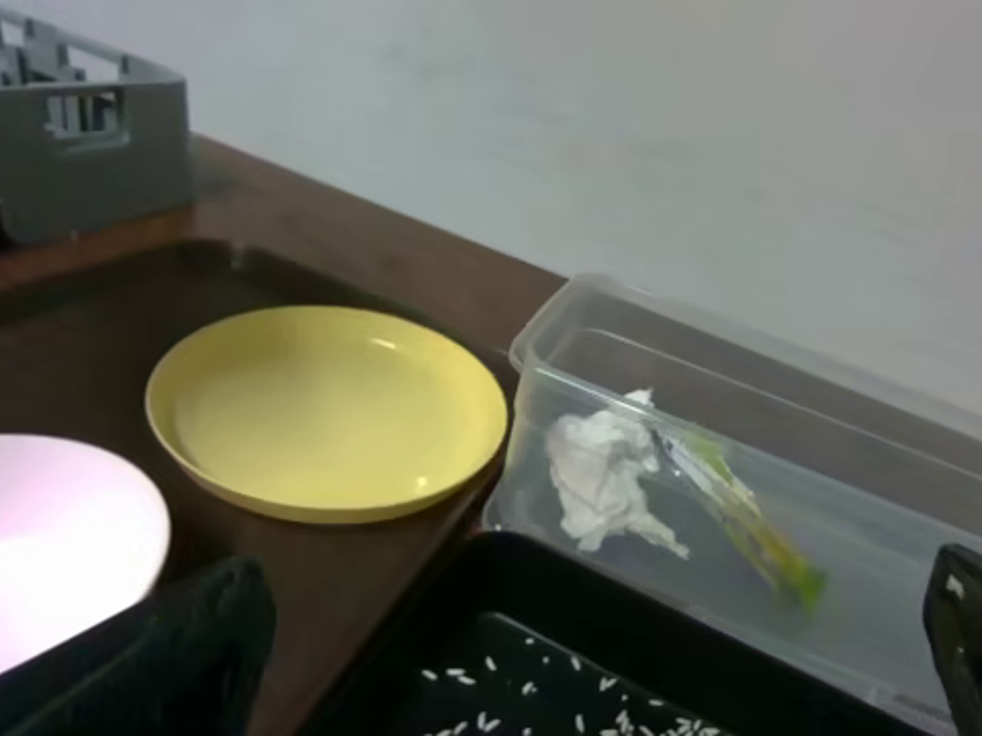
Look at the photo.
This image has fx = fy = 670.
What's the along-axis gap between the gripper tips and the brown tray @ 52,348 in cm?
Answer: Something like 25.4 centimetres.
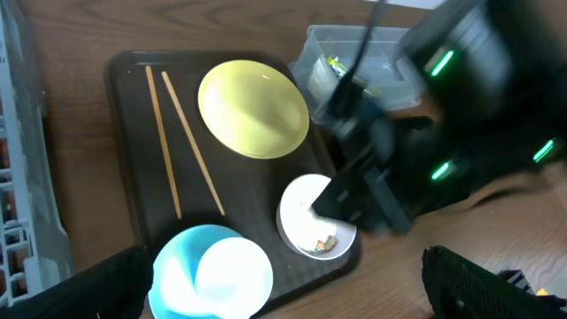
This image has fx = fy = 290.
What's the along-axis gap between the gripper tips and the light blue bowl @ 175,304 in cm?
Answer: Something like 14.8 centimetres.
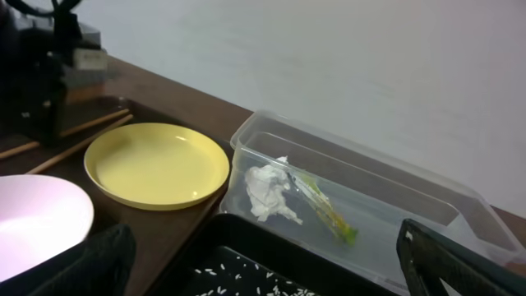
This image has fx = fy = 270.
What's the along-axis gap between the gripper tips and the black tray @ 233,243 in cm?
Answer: Something like 14.7 centimetres.
